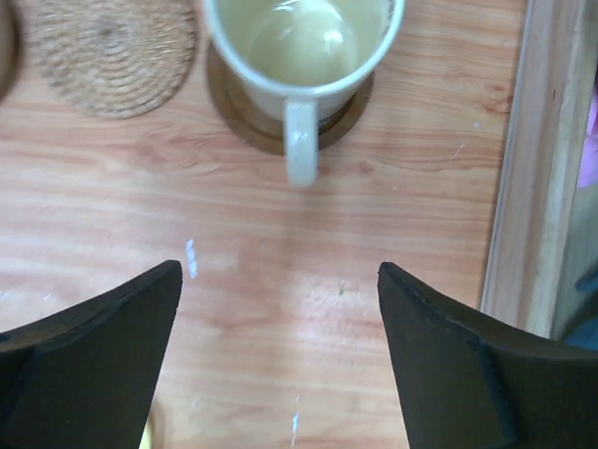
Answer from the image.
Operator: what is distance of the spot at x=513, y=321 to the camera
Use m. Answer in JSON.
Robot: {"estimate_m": 0.239}
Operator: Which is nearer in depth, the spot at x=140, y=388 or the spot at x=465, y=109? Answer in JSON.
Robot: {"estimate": "spot at x=140, y=388"}
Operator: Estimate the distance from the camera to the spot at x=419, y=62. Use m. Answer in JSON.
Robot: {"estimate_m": 0.258}
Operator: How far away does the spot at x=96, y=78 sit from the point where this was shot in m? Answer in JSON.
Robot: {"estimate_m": 0.245}
